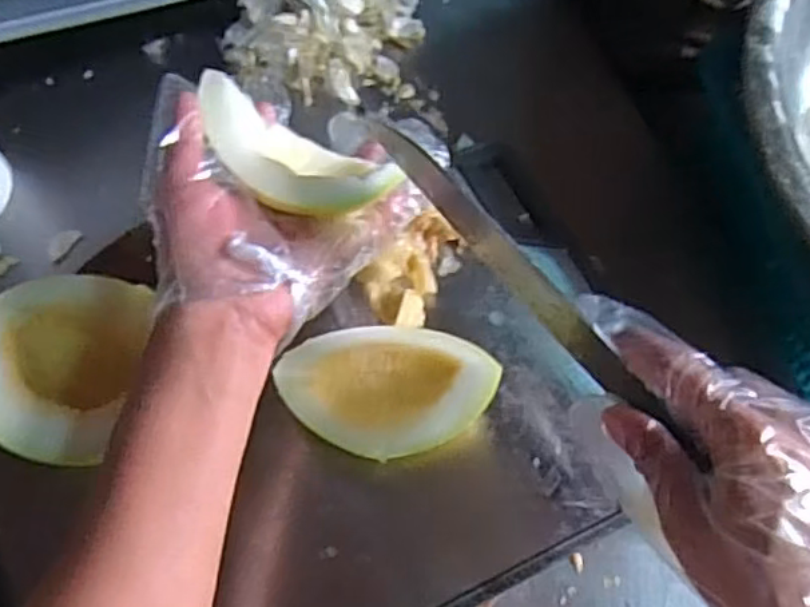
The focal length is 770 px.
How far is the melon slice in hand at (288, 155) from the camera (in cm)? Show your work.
Opposite edges: (198, 82), (395, 188)
Physical span ≈ 10.9 cm
Span in the image = √((395 − 198)² + (188 − 82)²) = 224 px
Depth = focal length × physical span ÷ span in the image = 770 × 10.9 ÷ 224 = 37.5 cm
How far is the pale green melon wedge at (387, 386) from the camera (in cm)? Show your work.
Opposite edges: (272, 376), (502, 376)
Physical span ≈ 11.8 cm
Span in the image = 502 − 272 = 230 px
Depth = focal length × physical span ÷ span in the image = 770 × 11.8 ÷ 230 = 39.5 cm
